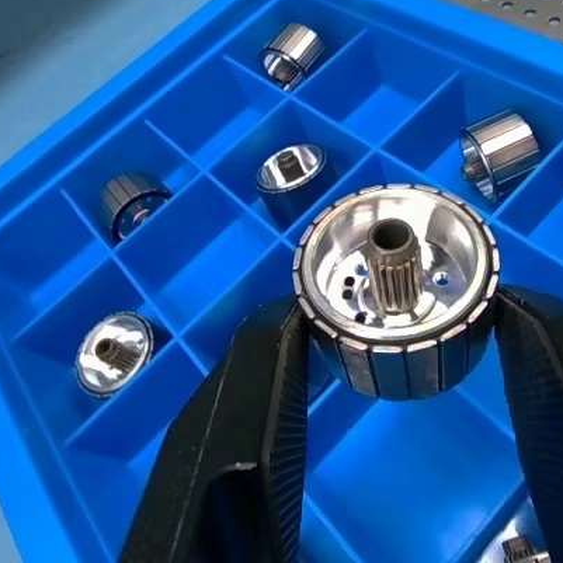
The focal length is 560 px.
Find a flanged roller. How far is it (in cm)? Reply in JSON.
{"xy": [395, 274], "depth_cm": 9.6}
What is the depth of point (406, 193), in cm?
11.3
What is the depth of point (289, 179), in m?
0.246
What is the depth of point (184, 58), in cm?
27.5
